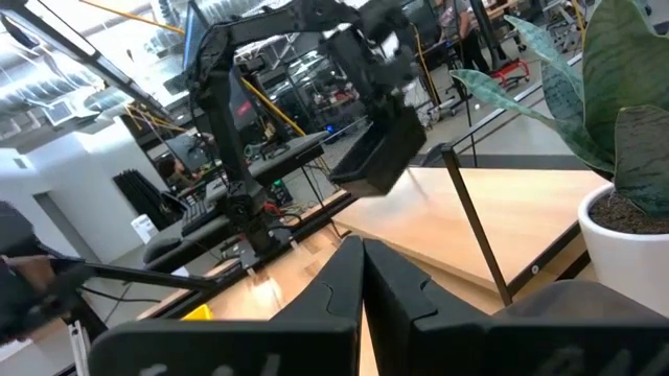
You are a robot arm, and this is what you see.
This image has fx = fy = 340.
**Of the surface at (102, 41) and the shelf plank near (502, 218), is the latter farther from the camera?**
No.

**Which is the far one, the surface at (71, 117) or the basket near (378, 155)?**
The surface at (71, 117).

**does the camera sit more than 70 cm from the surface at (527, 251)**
No.

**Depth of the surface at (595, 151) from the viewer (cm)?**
Around 24.1 cm.

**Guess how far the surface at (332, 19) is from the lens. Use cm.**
Around 53.4 cm.

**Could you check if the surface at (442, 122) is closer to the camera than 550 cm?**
Yes.

